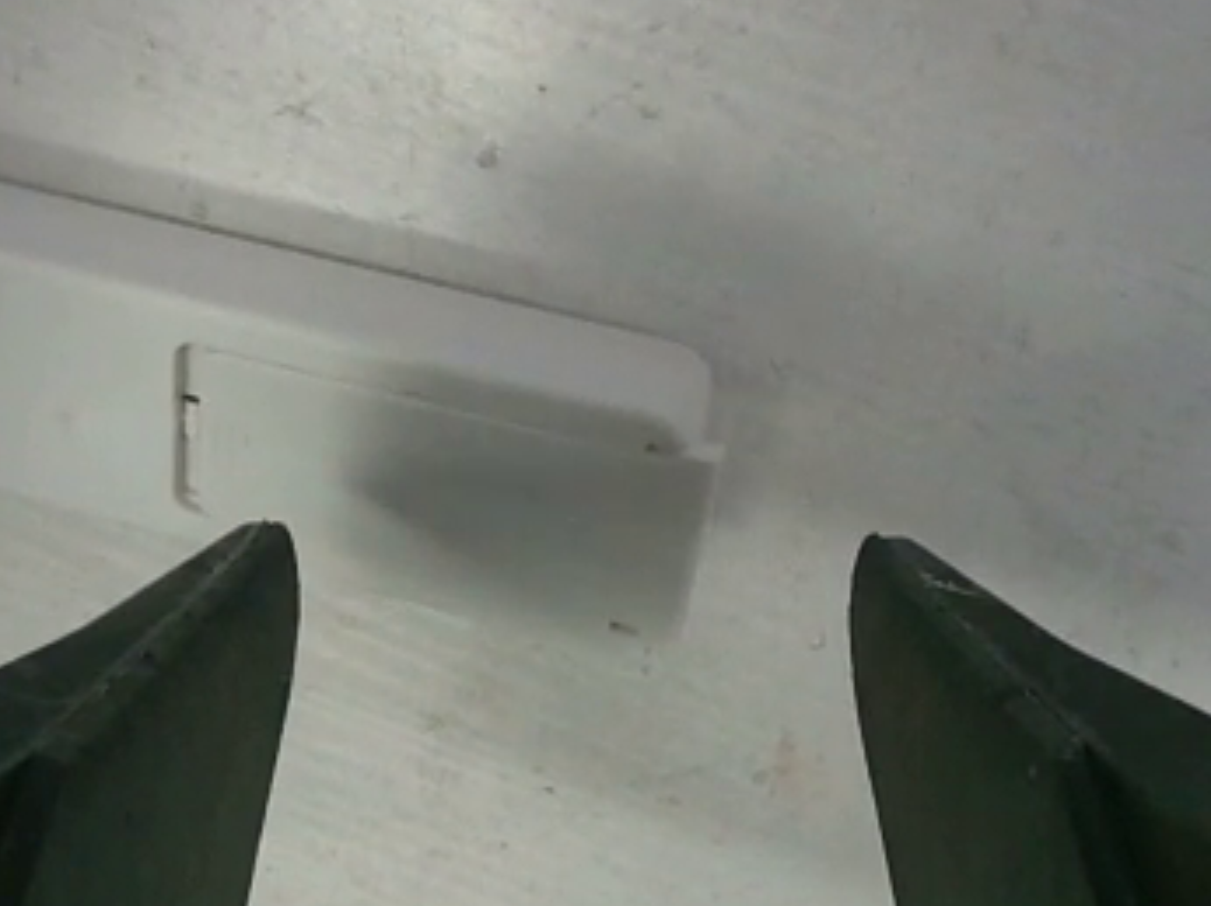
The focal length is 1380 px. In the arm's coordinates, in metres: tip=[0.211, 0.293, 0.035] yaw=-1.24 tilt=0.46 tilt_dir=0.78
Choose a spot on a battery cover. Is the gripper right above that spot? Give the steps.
Battery cover: pixel (446, 470)
Spot straight below the gripper: (587, 511)
Error right in the image ≈ -0.017 m
Error up in the image ≈ 0.004 m
Image right, in the arm's axes = (cos(yaw), sin(yaw)) = (cos(-1.24), sin(-1.24)) = (0.325, -0.946)
Image up, in the arm's axes = (-sin(yaw), cos(yaw)) = (0.946, 0.325)
Move = error right × image right + error up × image up = -0.017 × (0.325, -0.946) + 0.004 × (0.946, 0.325) = (-0.002, 0.017) m
New position = tip + move = (0.211, 0.293) + (-0.002, 0.017) = (0.209, 0.310) m
Length of the move = √((-0.002)² + 0.017²) = 0.017 m
Lined up (within 0.02 m)? 0.017 < 0.02, so yes
